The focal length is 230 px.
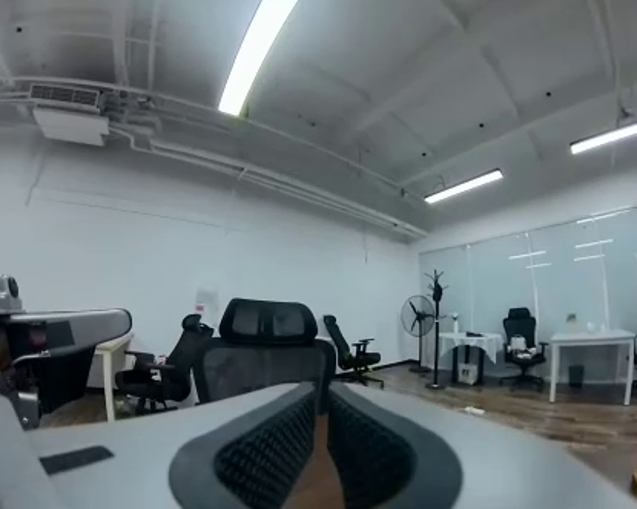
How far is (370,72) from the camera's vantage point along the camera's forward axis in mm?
2302

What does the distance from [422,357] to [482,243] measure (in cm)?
231.9

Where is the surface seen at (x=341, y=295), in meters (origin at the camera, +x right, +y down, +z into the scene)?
(0.363, 0.640, 3.587)

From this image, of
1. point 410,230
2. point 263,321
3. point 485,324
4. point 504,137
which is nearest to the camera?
point 263,321

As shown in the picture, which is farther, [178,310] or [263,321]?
[178,310]

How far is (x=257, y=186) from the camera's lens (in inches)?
126.95

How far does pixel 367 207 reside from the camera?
11.366 feet

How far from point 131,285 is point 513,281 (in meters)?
5.12

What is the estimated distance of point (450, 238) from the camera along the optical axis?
13.126ft

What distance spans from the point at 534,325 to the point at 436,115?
128.78 inches

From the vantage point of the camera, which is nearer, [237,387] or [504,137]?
[237,387]

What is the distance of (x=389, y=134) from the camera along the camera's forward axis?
3236 mm

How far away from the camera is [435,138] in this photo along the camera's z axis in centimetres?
317.3

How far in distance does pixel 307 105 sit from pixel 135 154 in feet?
7.55

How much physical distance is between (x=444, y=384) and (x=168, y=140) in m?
4.81

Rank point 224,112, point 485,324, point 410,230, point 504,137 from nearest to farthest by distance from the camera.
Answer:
point 224,112
point 504,137
point 485,324
point 410,230

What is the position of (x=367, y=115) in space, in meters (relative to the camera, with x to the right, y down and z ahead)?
(0.623, -1.798, 2.736)

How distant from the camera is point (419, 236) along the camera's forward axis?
4.58 m

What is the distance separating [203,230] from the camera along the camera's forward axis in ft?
8.86

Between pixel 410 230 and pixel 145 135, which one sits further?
pixel 410 230

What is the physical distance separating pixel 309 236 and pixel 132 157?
2.66 metres

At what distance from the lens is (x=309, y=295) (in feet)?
10.75

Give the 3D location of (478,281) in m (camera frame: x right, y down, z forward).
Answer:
(2.671, 0.419, 3.402)
